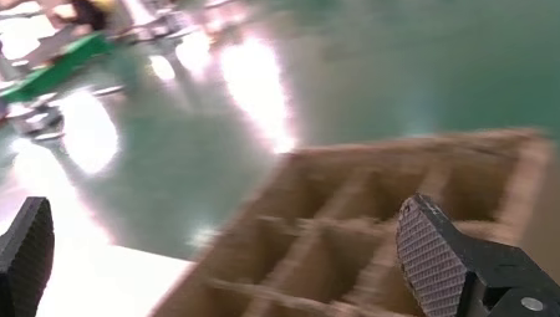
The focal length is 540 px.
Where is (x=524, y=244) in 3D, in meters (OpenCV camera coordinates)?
(0.159, 0.058, 0.389)

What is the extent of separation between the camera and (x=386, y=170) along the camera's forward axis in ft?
1.813

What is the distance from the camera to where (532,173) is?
0.437m

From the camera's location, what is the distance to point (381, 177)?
1.817ft

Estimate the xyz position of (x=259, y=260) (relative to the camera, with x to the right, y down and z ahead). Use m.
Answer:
(-0.022, 0.101, 0.535)

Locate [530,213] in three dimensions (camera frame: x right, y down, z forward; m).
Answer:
(0.170, 0.039, 0.407)

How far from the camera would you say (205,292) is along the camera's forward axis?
1.616ft

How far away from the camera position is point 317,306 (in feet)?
1.418

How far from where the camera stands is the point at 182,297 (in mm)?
478

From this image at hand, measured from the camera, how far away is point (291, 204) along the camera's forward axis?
582mm

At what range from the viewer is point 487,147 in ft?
1.625

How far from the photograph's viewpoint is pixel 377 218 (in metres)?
0.550
